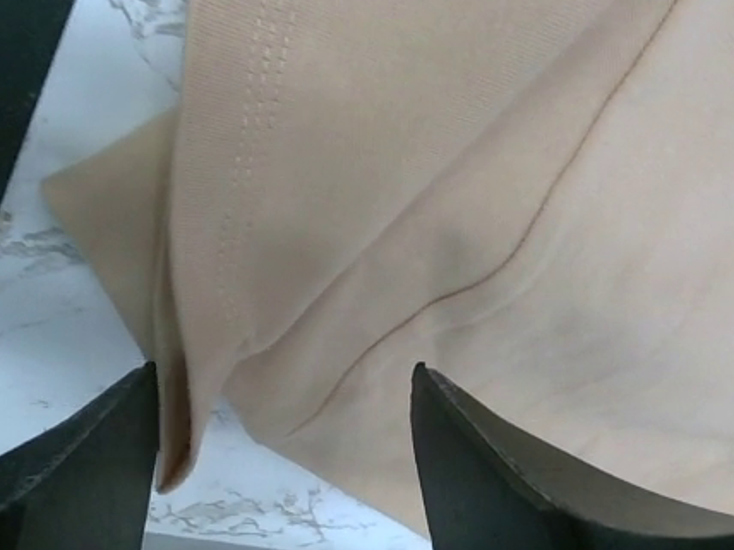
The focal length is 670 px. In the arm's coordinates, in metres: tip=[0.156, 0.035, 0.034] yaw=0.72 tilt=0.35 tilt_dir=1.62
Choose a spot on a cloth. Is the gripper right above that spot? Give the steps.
Cloth: pixel (503, 134)
Where the gripper would land: (266, 337)
Error right in the picture ≈ 0.060 m
Error up in the picture ≈ 0.044 m
Picture right, in the arm's axes = (cos(yaw), sin(yaw)) = (cos(0.72), sin(0.72)) = (0.752, 0.659)
Picture up, in the arm's axes = (-sin(yaw), cos(yaw)) = (-0.659, 0.752)
Move = error right × picture right + error up × picture up = 0.060 × (0.752, 0.659) + 0.044 × (-0.659, 0.752) = (0.016, 0.073) m
Target = tip + move = (0.156, 0.035) + (0.016, 0.073) = (0.172, 0.108) m
Length of the move = √(0.016² + 0.073²) = 0.075 m
Lined up (within 0.02 m)? 0.075 ≥ 0.02, so no
